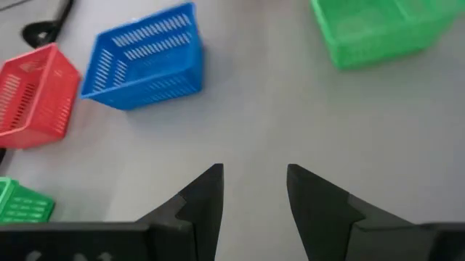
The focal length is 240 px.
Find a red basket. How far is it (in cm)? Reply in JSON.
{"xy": [35, 98], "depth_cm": 32.3}
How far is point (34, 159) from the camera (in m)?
0.357
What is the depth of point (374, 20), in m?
0.269
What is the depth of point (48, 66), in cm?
34.4
